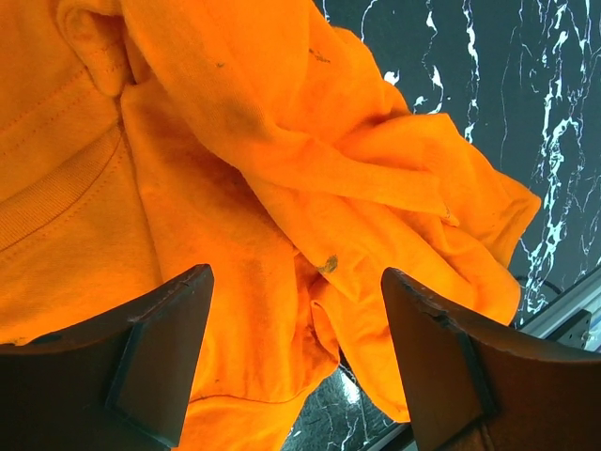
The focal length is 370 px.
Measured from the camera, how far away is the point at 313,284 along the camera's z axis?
0.22 metres

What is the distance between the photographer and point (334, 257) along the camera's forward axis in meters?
0.19

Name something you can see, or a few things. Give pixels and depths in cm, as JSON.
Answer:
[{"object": "orange shirt", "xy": [282, 188], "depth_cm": 16.1}]

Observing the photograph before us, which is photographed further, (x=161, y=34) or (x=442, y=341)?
(x=161, y=34)

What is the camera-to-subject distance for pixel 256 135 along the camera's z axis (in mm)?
142

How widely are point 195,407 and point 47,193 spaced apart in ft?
0.43

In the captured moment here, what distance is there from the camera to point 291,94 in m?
0.16

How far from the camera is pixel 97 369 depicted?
0.215 ft

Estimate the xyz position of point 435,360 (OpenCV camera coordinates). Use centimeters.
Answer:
(3.4, 3.4, 9.3)

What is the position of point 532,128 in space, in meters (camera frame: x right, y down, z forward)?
(0.199, -0.087, 0.312)

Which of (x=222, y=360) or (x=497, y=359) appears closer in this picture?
(x=497, y=359)

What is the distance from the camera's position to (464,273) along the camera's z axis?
275 millimetres

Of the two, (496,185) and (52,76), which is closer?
(52,76)

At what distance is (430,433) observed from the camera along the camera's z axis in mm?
96

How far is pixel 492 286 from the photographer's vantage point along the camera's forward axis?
11.61 inches

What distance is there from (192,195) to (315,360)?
0.12 m

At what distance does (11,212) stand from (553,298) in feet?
1.68

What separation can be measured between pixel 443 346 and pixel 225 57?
11.5cm
